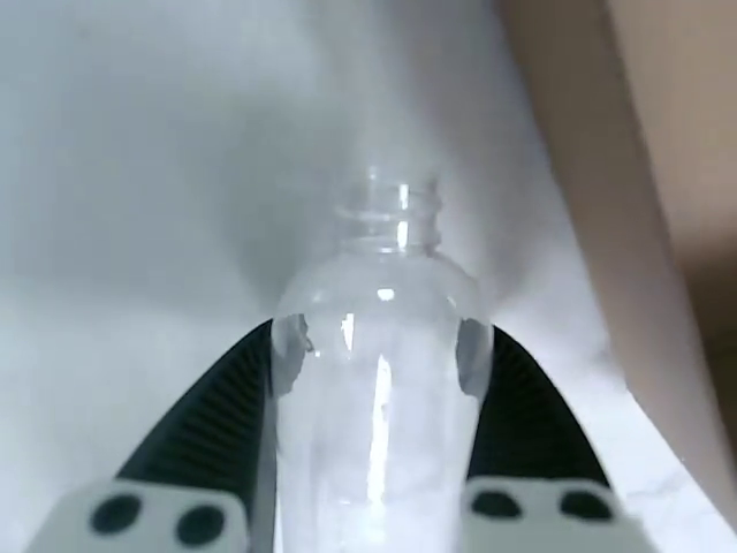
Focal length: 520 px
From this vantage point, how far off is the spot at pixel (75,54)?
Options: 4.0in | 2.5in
4.0in
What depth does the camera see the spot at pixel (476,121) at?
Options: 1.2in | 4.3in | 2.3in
4.3in
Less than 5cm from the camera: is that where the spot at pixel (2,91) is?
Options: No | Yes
No
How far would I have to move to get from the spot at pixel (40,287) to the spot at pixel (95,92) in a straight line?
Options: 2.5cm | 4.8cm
4.8cm
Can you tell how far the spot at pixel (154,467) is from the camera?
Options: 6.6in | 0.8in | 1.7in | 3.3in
3.3in
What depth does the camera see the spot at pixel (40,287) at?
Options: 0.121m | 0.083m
0.121m
